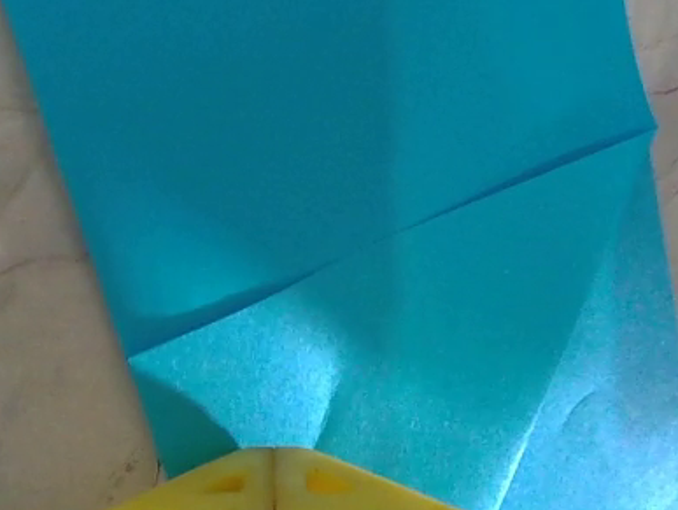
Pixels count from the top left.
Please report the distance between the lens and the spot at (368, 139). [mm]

Depth: 96 mm.

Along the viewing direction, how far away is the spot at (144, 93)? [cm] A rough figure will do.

Roughly 8 cm.

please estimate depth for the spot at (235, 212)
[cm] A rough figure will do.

Depth: 9 cm.

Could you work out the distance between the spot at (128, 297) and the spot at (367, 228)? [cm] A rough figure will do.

My estimate is 3 cm.

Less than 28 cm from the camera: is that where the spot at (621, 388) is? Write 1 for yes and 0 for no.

1

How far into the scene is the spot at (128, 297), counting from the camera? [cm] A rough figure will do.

8 cm from the camera.

